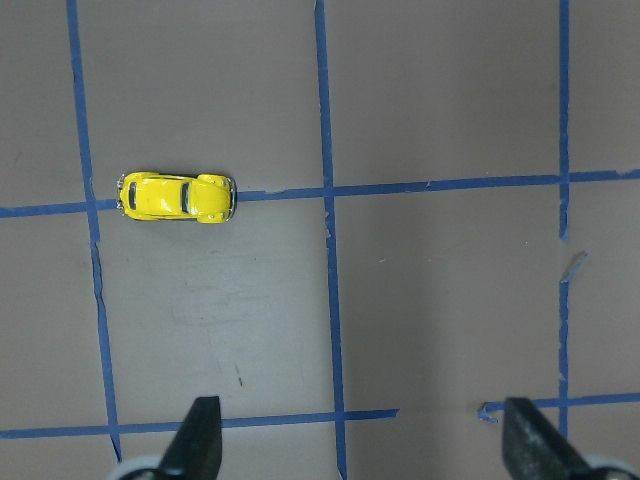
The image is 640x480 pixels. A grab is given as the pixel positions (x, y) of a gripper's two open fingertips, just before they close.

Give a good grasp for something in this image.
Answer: [[176, 164], [177, 226]]

